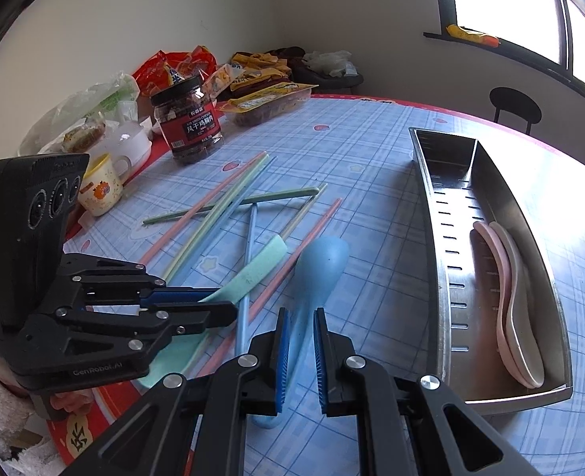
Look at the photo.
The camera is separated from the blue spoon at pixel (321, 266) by 16 centimetres.
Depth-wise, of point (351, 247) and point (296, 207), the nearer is point (351, 247).
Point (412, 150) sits 28 centimetres from the camera.
